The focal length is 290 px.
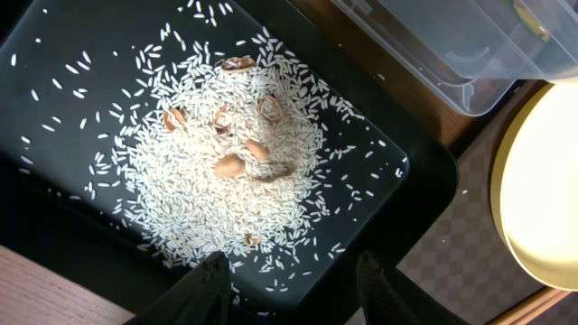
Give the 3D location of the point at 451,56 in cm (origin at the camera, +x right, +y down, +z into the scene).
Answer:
(10.5, -7.0, 19.2)

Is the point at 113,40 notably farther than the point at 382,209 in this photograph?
No

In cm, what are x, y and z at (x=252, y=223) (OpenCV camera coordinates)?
(-2.7, 4.2, 20.3)

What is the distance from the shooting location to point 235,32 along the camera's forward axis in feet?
0.58

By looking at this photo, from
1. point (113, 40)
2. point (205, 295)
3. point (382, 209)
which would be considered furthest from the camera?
point (382, 209)

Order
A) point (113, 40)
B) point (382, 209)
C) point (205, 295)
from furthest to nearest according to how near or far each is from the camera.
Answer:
point (382, 209), point (113, 40), point (205, 295)

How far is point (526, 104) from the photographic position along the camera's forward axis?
0.706ft

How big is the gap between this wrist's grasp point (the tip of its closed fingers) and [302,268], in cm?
13.1

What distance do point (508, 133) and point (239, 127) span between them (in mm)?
198

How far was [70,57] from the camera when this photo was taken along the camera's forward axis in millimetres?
168

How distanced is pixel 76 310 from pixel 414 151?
259 mm

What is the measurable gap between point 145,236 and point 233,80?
0.12 metres

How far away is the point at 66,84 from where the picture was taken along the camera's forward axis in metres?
0.17

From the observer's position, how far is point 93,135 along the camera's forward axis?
0.583 feet

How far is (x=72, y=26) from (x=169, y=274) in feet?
0.54

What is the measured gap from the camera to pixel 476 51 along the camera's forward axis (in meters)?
0.17

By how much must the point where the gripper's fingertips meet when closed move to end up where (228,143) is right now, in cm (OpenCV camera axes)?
(-3.9, -4.6, 9.0)

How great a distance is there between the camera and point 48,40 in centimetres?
16.4

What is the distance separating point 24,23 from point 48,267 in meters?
0.13

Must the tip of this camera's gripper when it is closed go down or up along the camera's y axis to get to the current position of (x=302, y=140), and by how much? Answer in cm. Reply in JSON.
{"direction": "up", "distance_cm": 4.9}

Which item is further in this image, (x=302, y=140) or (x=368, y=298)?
(x=302, y=140)

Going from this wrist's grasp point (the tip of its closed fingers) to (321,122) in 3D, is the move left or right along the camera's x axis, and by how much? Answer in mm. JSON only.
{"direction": "right", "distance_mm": 21}

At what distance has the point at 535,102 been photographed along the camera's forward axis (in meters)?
0.21

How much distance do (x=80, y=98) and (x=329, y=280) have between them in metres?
0.20

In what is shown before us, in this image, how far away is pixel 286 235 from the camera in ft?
0.69

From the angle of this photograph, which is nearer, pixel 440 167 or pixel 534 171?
pixel 440 167

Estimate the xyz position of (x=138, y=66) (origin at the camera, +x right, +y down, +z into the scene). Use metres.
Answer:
(-0.091, -0.058, 0.173)
